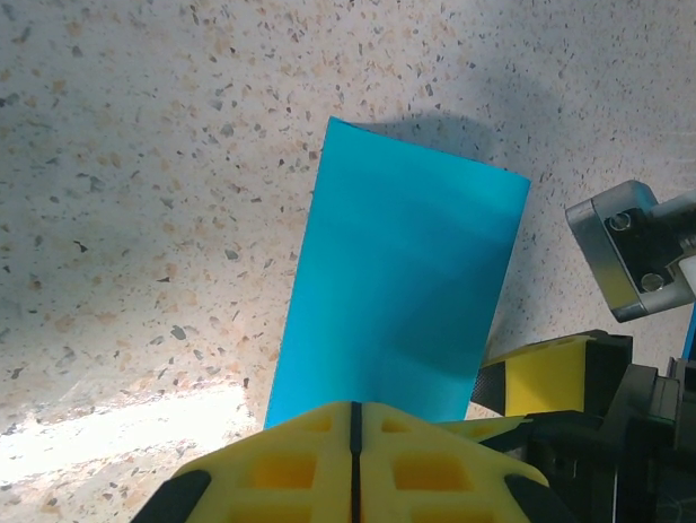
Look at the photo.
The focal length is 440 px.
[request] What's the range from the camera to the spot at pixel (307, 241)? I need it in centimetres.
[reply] 14.5 centimeters.
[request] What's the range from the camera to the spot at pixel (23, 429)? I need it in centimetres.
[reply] 10.4 centimeters.
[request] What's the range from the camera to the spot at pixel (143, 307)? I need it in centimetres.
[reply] 11.7 centimeters.
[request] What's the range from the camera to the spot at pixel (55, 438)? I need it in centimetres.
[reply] 10.9 centimeters.
